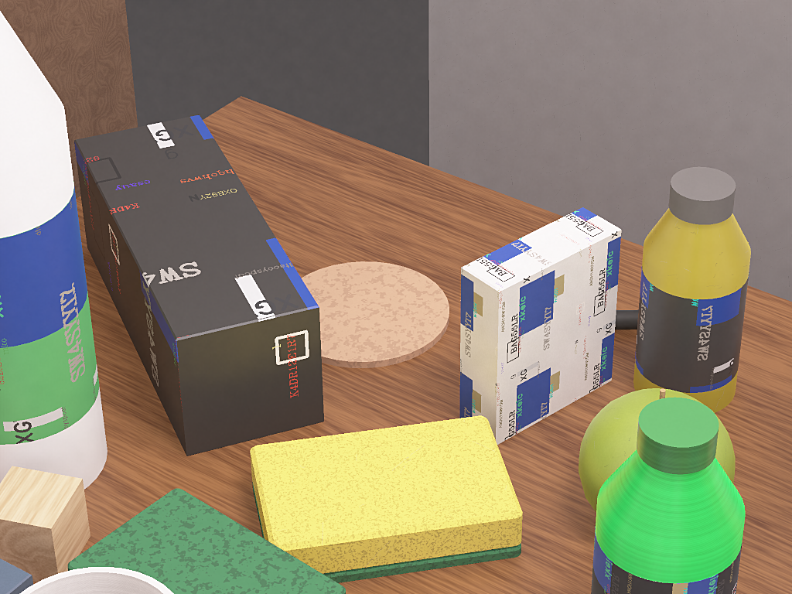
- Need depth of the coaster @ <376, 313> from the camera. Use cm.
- Somewhere near 102.2cm.
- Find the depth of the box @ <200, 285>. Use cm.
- That's 93.0cm.
